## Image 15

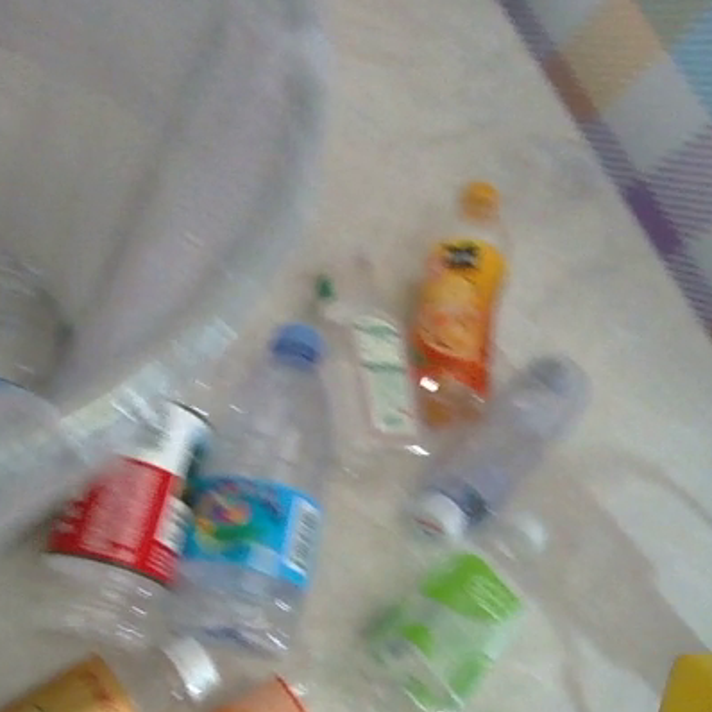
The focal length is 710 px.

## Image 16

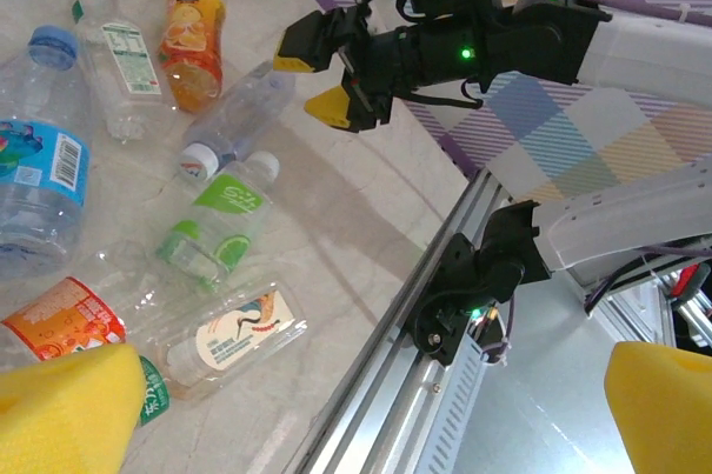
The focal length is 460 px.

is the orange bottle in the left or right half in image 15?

right

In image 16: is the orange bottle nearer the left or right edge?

left

